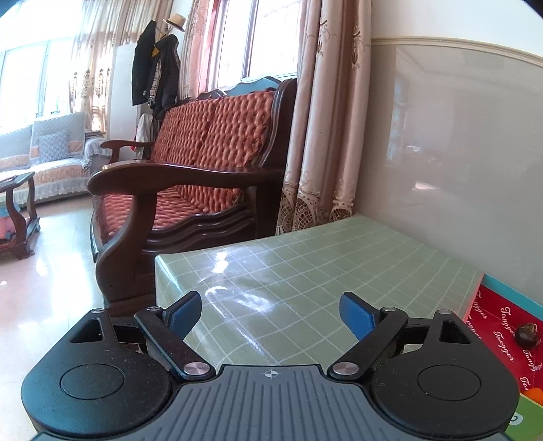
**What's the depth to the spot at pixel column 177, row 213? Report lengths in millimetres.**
It's 898 mm away.

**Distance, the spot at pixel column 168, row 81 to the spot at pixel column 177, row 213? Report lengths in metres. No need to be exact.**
That's roughly 1.43 m.

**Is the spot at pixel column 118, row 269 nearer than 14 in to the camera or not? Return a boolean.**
false

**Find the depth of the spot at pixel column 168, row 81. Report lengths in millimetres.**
It's roughly 1628 mm from the lens.

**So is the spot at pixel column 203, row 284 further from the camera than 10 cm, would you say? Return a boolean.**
true

